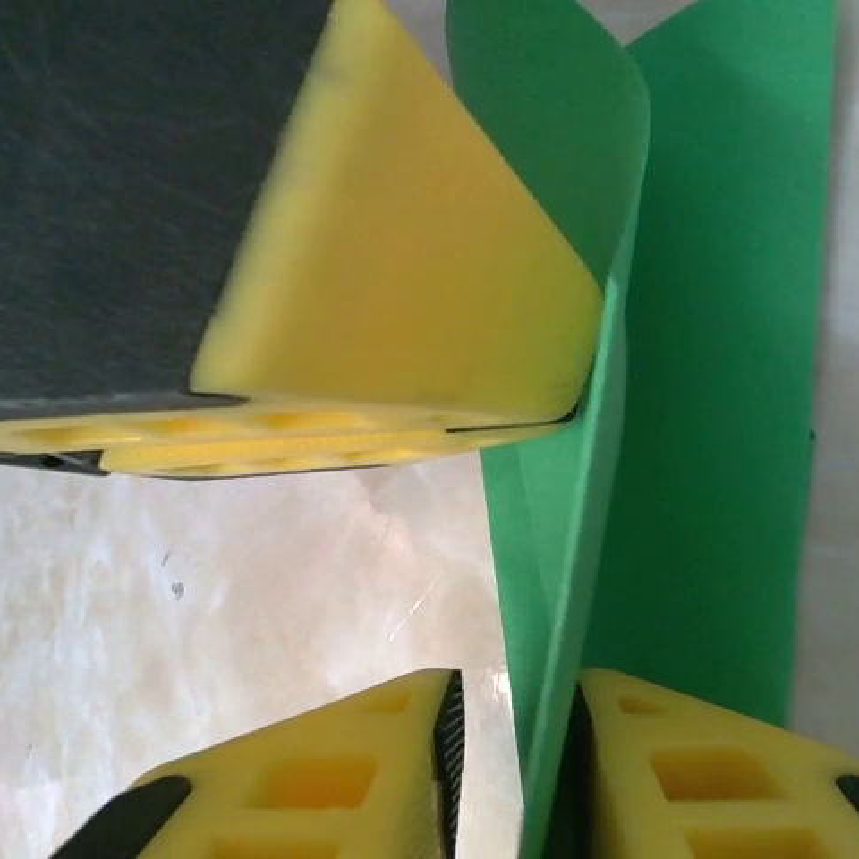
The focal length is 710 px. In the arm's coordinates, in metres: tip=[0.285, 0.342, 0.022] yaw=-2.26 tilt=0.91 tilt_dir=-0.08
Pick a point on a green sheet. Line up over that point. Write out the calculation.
Green sheet: pixel (652, 568)
Spot straight below the gripper: (548, 698)
Error right in the picture ≈ 0.015 m
Error up in the picture ≈ 0.018 m
Picture right, in the arm's axes = (cos(yaw), sin(yaw)) = (cos(-2.26), sin(-2.26)) = (-0.636, -0.772)
Picture up, in the arm's axes = (-sin(yaw), cos(yaw)) = (0.772, -0.636)
Move = error right × picture right + error up × picture up = 0.015 × (-0.636, -0.772) + 0.018 × (0.772, -0.636) = (0.004, -0.023) m
Goal = tip + move = (0.285, 0.342) + (0.004, -0.023) = (0.289, 0.319) m
Length of the move = √(0.004² + (-0.023)²) = 0.023 m
Lined up before moving (within 0.02 m)? 0.023 ≥ 0.02, so no
